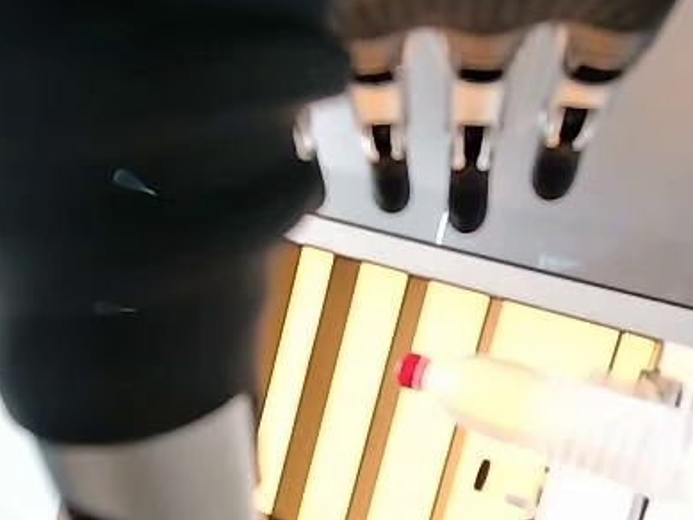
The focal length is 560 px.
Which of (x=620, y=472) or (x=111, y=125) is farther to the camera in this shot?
(x=620, y=472)

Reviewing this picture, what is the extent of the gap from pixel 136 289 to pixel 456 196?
0.138m

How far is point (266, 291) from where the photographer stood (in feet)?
0.238

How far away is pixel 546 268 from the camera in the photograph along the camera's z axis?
14.66 inches

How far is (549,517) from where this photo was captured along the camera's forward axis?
1.923ft

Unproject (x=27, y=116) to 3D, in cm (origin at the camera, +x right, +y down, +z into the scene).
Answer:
(-2.7, -1.2, 5.3)

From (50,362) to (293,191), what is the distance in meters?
0.033

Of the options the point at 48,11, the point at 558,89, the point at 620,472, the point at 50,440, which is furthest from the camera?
the point at 620,472

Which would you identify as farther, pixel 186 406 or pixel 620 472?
pixel 620 472

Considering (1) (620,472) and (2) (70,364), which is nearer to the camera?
(2) (70,364)

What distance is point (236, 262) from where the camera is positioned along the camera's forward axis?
0.064m

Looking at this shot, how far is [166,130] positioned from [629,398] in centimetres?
42.8

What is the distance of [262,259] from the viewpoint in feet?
0.222

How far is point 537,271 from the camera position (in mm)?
310

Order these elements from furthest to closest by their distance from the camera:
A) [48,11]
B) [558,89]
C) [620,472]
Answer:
[620,472] → [558,89] → [48,11]

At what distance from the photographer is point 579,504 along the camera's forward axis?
1.861ft

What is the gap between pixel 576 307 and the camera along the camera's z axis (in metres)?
0.298

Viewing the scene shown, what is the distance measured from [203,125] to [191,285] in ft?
0.055

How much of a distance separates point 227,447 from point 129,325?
22 millimetres

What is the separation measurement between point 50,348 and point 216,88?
3.3cm

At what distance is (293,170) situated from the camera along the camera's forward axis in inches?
2.54

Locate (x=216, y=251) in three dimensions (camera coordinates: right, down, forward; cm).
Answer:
(-1.4, -0.1, 6.2)

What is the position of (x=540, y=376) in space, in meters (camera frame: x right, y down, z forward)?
(0.152, 0.090, 0.422)
